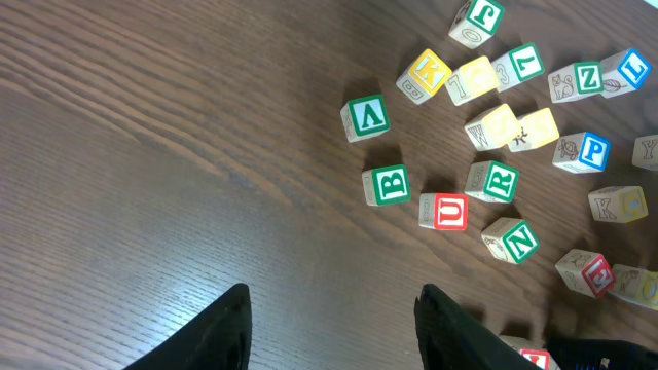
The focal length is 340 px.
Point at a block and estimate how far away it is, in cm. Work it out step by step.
Position in the image: (428, 72)
Opposite edges: (411, 64), (437, 90)
Span in pixels = sqrt((437 - 411)**2 + (90 - 64)**2) = 37 px
Actual span ~ 3.1 cm
Distance from the camera = focal length * actual span / span in pixels = 340 * 3.1 / 37 = 28.5 cm
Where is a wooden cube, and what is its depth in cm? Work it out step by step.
Position in the image: (618, 204)
Opposite edges: (617, 187), (617, 222)
Span in pixels = 222 - 187 = 35 px
Actual span ~ 3.3 cm
Distance from the camera = focal length * actual span / span in pixels = 340 * 3.3 / 35 = 32.1 cm
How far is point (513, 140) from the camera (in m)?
0.313
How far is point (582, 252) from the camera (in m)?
0.320
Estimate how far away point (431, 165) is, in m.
0.310
